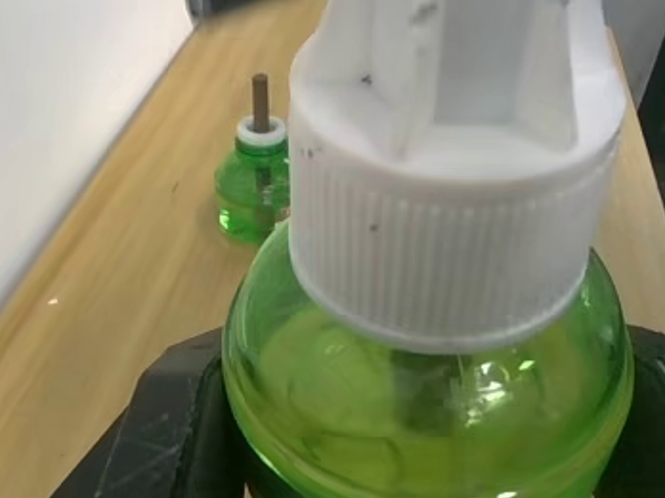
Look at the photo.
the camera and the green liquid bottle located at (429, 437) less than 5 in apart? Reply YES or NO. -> YES.
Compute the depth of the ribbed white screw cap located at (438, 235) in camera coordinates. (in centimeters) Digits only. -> 6
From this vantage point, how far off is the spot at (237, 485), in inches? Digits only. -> 3
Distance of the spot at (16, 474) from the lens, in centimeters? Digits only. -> 25
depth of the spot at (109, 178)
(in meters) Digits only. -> 0.37
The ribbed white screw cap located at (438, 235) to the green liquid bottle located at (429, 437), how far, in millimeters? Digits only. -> 21
